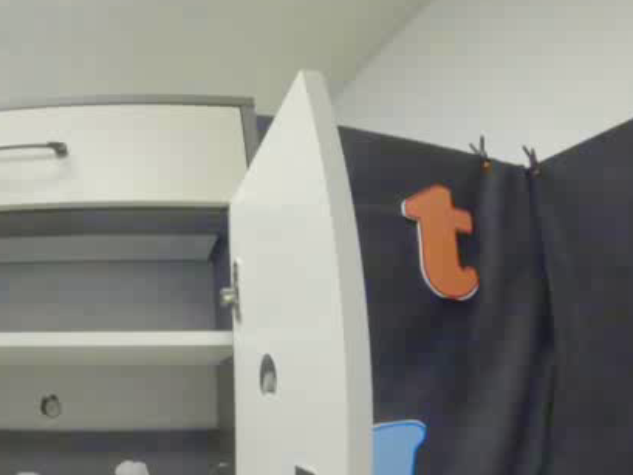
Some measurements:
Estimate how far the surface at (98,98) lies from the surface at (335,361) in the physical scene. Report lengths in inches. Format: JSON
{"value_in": 19.6}
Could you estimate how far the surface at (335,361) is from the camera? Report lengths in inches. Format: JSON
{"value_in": 9.9}
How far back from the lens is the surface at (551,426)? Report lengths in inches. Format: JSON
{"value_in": 39.2}
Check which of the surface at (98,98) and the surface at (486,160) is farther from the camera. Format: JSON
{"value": "surface at (486,160)"}
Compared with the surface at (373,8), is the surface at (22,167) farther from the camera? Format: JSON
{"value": false}
